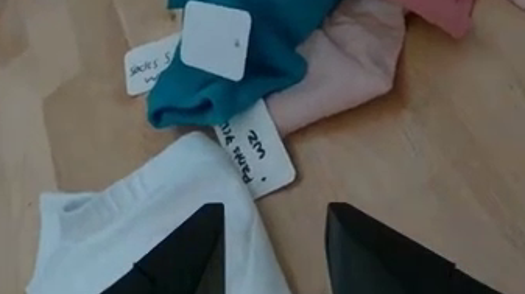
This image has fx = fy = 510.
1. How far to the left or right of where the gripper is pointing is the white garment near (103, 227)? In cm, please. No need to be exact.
My estimate is 8 cm left.
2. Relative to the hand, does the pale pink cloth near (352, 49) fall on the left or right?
The pale pink cloth near (352, 49)? right.
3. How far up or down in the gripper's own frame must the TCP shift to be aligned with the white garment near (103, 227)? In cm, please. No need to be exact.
Go 9 cm down.
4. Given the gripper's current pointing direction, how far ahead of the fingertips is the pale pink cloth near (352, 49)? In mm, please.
About 169 mm along the axis.
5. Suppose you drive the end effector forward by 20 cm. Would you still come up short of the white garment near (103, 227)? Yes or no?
No.
